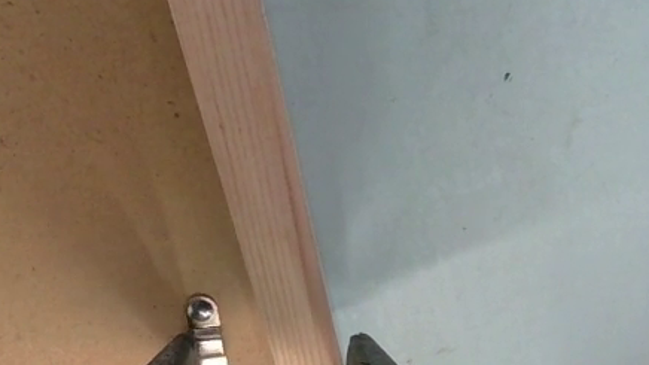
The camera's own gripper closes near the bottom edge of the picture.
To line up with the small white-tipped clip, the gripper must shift left.
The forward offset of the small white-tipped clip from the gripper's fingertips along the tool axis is 0.3 inches.
